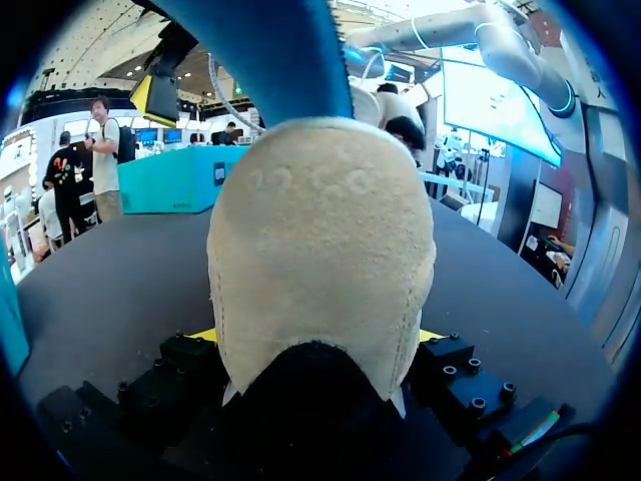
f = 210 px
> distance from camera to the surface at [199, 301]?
15.9 centimeters.
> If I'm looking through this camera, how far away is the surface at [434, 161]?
267.4 centimeters.
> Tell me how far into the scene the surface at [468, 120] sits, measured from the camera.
91.2 centimeters.
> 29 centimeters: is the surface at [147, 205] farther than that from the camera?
Yep.
